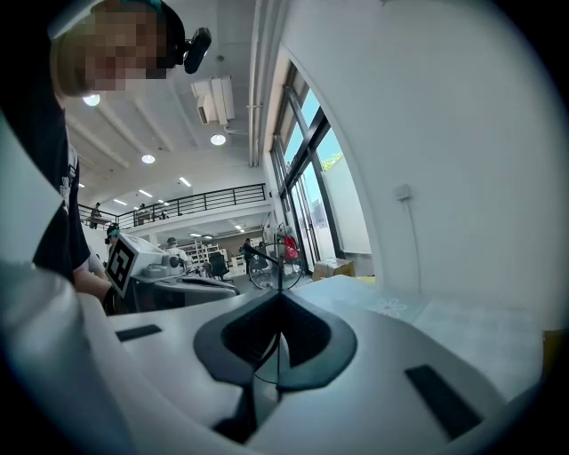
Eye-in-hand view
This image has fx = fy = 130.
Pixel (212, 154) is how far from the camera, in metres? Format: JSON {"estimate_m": 5.235}
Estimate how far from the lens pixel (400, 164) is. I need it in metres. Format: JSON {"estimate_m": 0.635}
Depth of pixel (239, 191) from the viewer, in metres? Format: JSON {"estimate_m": 5.653}
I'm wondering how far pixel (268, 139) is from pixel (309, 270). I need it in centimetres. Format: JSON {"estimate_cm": 480.5}
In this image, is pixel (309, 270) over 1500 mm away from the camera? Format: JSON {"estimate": true}
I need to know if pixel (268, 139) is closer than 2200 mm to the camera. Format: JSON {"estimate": false}
